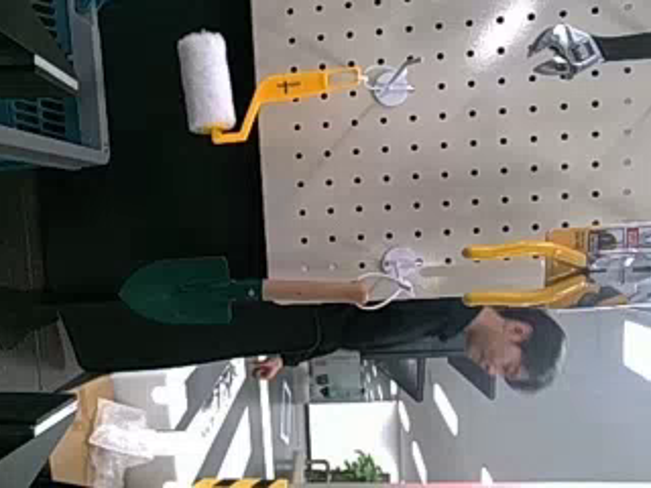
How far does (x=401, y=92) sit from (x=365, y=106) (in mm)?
38

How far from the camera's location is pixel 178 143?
46.6 centimetres

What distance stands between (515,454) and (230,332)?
206.6 cm

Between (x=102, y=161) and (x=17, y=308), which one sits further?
(x=17, y=308)

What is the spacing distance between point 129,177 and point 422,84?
323 millimetres

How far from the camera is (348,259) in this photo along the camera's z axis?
0.46 m

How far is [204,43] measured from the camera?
0.37 m

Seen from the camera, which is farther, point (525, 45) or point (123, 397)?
point (123, 397)

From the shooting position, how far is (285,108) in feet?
1.47

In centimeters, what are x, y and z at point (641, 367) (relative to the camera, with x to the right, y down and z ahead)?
(140.6, 55.3, 208.2)

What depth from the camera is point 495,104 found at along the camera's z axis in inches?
17.60

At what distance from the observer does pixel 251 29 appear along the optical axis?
1.503 feet

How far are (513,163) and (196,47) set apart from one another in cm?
31.9

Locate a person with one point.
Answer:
(464, 338)

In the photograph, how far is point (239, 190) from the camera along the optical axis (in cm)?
46.9

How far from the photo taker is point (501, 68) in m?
0.44

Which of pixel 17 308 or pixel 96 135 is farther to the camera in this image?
pixel 17 308

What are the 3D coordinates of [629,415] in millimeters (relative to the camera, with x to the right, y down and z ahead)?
(1357, 775, 2083)
